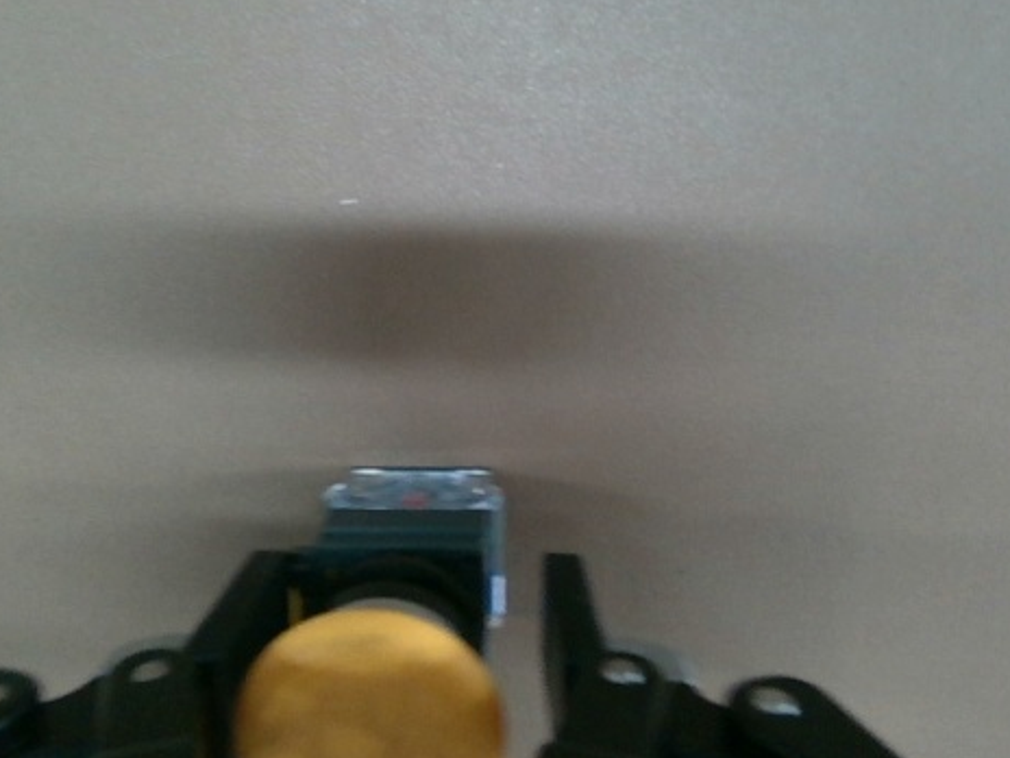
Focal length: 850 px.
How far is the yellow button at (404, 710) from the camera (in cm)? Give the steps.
True size ≈ 3.7 cm
Edge pixels: (238, 710), (503, 710)
Size in the image = 503 - 238 = 265 px
Depth = focal length · true size / size in the image = 850 · 3.7 / 265 = 11.9 cm
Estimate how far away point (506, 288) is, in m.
0.185
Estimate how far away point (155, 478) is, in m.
0.191
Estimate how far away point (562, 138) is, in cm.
18.0
